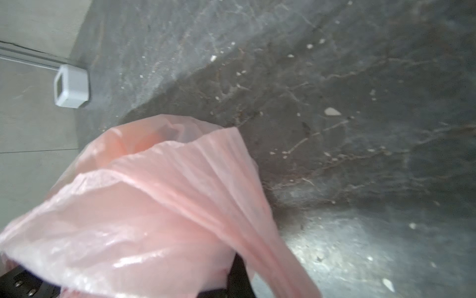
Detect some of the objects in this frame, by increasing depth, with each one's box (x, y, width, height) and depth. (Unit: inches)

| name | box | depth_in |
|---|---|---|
| small white fragment | [382, 278, 13, 15] | 4.1 |
| small white fragment | [324, 107, 17, 9] | 4.5 |
| white plastic cube | [54, 64, 35, 44] | 15.8 |

